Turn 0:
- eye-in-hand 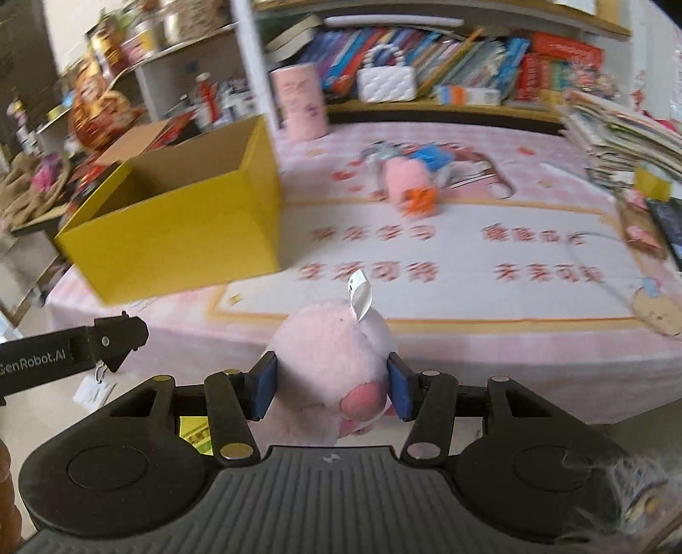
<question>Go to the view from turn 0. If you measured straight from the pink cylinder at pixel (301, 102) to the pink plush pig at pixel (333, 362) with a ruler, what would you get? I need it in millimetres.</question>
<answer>That's roughly 600mm.</answer>
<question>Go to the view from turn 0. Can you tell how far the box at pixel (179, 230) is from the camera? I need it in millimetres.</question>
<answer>The box at pixel (179, 230) sits about 278mm away.</answer>
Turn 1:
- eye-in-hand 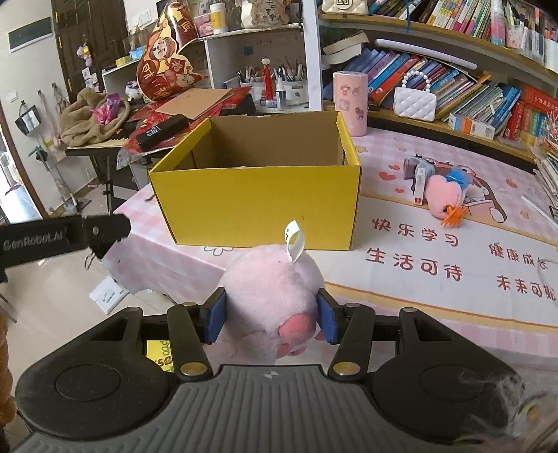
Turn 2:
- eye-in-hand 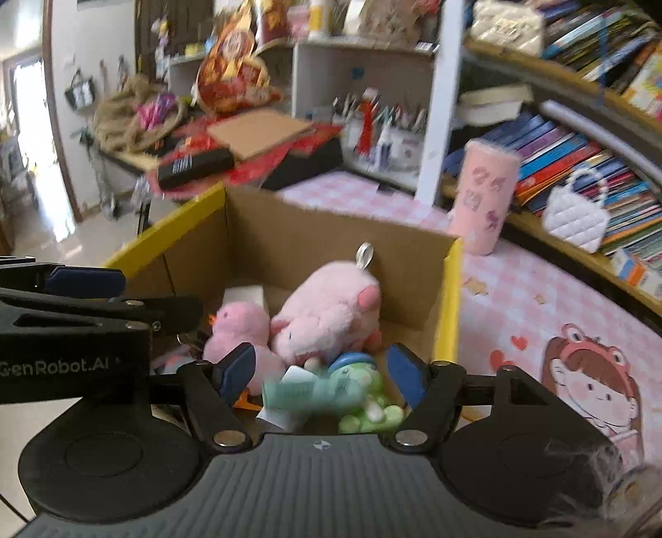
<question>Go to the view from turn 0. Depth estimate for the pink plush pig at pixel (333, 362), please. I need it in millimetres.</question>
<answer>Estimated at 118mm.</answer>
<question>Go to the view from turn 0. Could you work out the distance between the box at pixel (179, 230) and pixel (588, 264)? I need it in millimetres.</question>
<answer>Estimated: 436mm.</answer>
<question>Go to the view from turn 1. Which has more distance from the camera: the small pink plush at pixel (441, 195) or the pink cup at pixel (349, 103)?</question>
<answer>That's the pink cup.</answer>
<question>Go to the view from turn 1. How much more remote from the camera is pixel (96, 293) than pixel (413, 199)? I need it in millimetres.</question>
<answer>It's 828mm farther away.</answer>
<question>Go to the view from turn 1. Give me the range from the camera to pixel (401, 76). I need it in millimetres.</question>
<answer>About 587mm.</answer>
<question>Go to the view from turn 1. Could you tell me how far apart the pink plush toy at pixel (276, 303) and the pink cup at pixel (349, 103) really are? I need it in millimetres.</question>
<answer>Roughly 595mm.</answer>
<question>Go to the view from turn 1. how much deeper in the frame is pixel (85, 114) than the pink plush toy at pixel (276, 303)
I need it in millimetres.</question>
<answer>790mm, approximately.</answer>
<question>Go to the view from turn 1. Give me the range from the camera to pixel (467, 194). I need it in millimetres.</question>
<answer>395mm from the camera.</answer>
